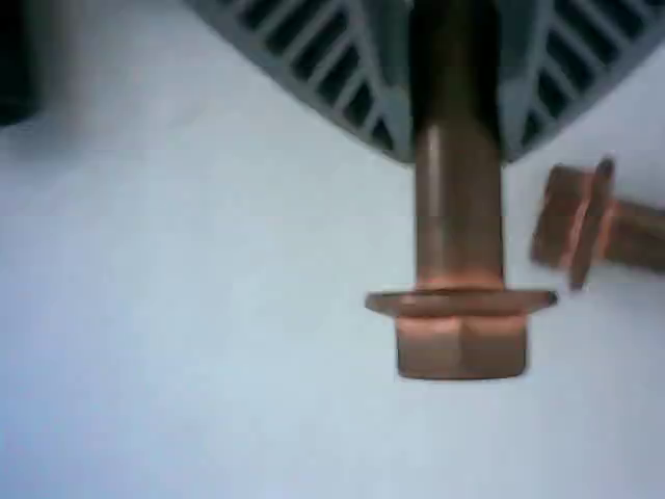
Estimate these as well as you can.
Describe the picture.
Grey ribbed gripper fingers are at the top around a copper-coloured flanged bolt, with a second similar bolt at the right over a pale surface and a dark blurry object in the top left corner.
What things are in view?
Two flanged bolts, grey ribbed gripper fingers, a dark object at the edge, a pale surface
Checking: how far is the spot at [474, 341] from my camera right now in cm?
6.9 cm
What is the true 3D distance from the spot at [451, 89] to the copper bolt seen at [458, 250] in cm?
2.5 cm
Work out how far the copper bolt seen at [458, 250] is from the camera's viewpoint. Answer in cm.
7.2 cm
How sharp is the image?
The image is somewhat soft and blurry, with a bluish tint toward the lower left.
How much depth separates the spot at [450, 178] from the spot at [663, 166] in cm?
9.7 cm
